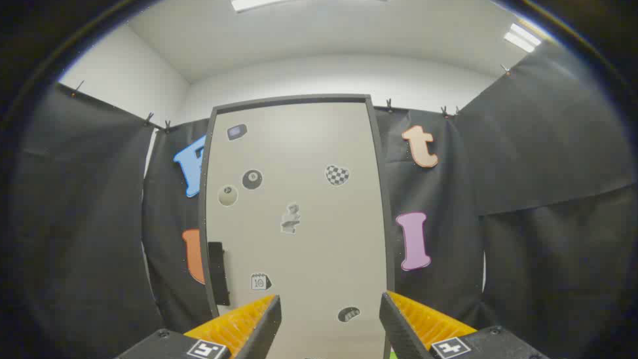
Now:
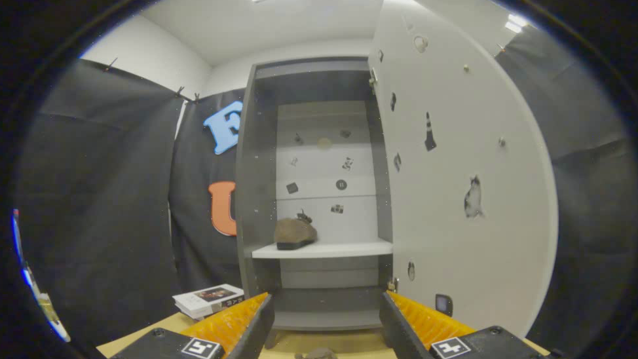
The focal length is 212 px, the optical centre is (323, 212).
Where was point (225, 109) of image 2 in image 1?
[196, 144]
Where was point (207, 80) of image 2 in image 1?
[183, 102]
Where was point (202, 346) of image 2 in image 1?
on the gripper
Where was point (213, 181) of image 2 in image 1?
[186, 227]
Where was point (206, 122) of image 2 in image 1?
[176, 158]
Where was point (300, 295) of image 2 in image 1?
hidden
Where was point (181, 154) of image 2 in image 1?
[152, 194]
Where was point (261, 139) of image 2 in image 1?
hidden
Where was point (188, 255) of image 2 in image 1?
[169, 300]
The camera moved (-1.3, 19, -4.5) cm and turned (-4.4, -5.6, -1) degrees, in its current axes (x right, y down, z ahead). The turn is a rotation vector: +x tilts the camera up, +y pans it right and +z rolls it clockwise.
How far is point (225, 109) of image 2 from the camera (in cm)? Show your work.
In image 1: (196, 144)
Lens distortion: too large to triangulate
Estimated depth ≈ 102.9 cm
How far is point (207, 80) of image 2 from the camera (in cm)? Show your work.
In image 1: (183, 102)
Lens distortion: too large to triangulate
Estimated depth ≈ 131.5 cm
